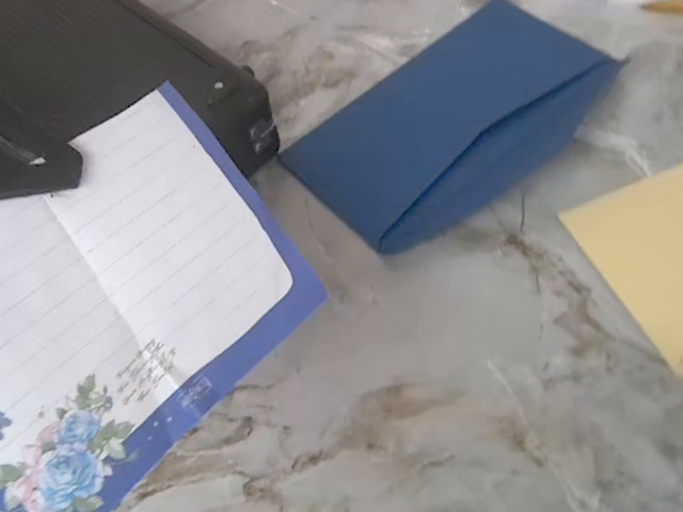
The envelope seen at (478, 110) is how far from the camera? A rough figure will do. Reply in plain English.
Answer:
Seen from the camera, the envelope seen at (478, 110) lies at a depth of 0.49m.
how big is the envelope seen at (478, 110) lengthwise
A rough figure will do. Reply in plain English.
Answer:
Physically, the envelope seen at (478, 110) is about 0.21m in length.
